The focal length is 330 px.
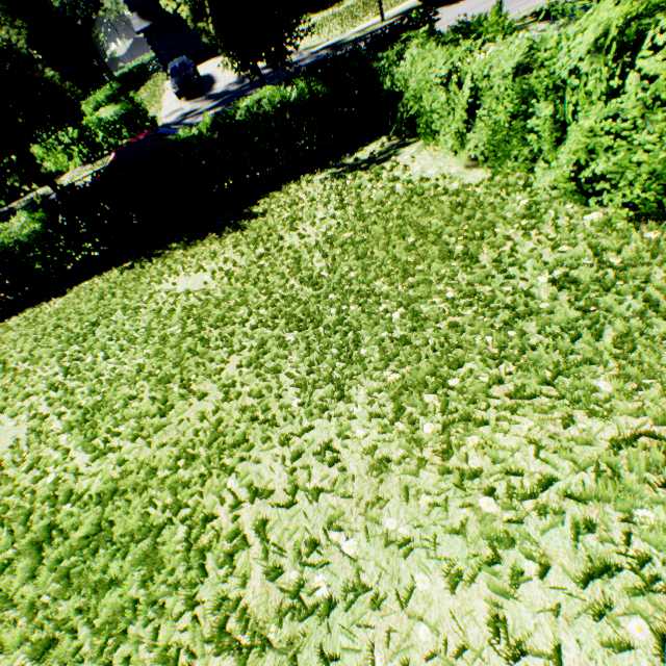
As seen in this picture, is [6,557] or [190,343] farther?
[190,343]

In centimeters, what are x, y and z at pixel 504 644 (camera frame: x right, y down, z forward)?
(67, 123, 131)

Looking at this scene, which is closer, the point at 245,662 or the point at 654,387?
the point at 245,662

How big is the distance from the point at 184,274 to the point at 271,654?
5690mm

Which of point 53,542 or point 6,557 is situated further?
point 53,542

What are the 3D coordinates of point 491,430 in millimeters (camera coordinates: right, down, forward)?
(984, 603, 2064)

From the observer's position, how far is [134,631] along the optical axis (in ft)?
5.90

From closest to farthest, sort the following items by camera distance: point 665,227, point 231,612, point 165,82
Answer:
point 231,612, point 665,227, point 165,82

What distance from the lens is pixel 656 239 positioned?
2.82m

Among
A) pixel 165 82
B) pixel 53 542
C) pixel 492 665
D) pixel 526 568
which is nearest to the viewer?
pixel 492 665

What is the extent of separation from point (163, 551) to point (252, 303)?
2.99 metres

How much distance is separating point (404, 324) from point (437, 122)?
4247mm

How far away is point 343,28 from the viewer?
21172 mm

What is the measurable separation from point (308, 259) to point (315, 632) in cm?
418

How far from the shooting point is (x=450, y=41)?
5559mm

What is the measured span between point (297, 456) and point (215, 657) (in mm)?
1068

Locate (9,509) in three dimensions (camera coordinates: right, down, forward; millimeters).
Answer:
(-2926, 1597, 3016)

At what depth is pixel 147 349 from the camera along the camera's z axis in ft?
15.0

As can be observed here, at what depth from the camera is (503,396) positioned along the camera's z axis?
2.20 metres

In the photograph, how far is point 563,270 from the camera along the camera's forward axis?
2.99 meters

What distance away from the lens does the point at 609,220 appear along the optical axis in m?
3.23

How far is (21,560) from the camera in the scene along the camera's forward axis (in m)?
2.50

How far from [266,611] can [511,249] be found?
11.5 feet
